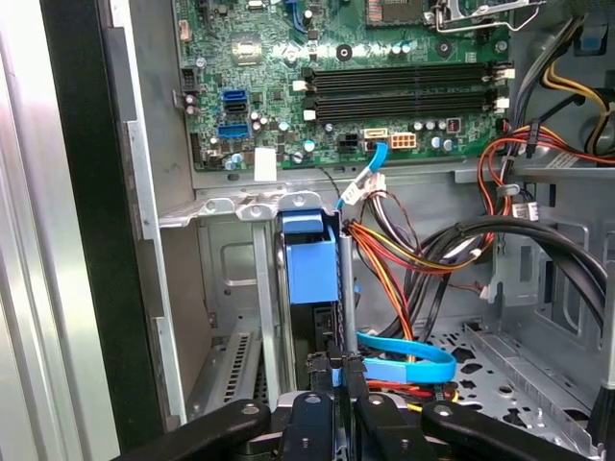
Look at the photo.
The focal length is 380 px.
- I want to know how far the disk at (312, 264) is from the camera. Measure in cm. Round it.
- 16 cm
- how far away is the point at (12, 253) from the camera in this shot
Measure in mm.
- 311 mm
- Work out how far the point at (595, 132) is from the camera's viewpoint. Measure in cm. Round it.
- 27 cm
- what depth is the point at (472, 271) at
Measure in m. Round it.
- 0.33 m
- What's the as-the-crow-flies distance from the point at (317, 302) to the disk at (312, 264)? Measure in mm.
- 18 mm
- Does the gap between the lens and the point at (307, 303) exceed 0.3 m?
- no
